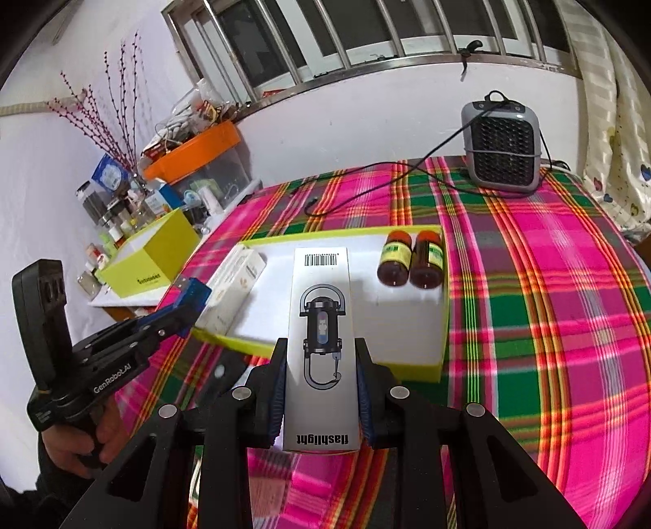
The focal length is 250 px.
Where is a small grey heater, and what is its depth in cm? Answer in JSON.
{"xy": [503, 140], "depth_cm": 23.2}
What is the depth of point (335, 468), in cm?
14.4
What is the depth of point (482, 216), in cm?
26.8
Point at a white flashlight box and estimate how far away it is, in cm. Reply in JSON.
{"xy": [322, 416], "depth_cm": 8.8}
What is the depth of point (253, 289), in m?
0.315
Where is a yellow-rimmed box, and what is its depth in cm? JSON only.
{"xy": [403, 322], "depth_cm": 20.9}
